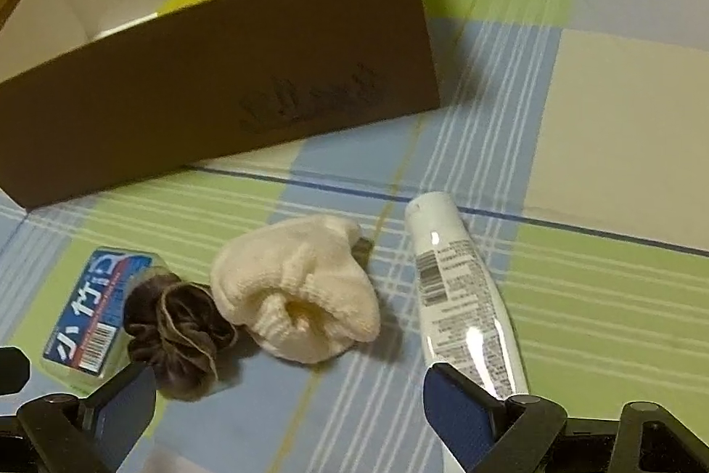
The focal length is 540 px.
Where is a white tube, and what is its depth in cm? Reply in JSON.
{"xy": [465, 324], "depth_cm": 23.9}
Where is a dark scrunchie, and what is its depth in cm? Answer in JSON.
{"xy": [175, 328], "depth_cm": 25.7}
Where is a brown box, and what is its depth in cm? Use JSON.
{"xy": [86, 91], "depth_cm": 31.6}
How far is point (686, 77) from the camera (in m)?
0.28
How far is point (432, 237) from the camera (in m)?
0.26
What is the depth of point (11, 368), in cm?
19.5
